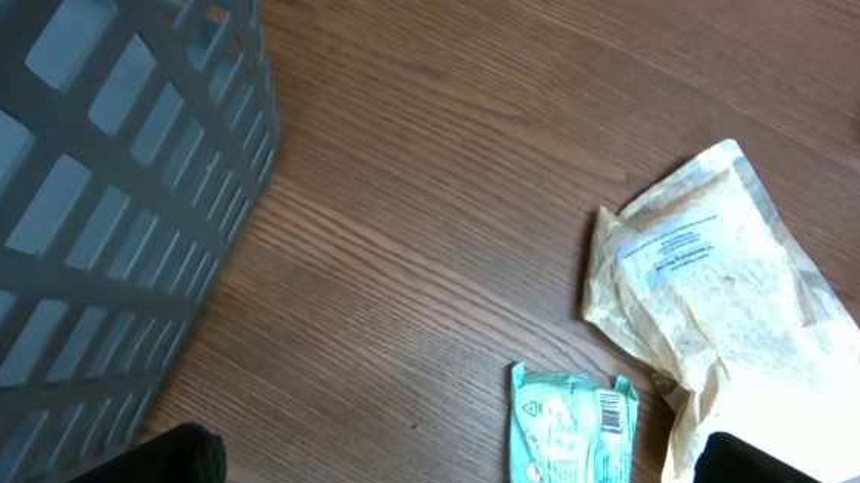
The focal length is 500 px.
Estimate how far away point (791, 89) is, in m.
0.380
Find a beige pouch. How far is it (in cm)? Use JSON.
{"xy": [710, 299], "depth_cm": 28.9}
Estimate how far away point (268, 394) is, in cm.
30.1
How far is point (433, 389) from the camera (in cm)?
31.1
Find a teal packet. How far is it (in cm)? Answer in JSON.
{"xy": [573, 416], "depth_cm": 29.4}
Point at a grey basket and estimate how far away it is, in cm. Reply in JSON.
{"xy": [119, 113], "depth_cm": 14.0}
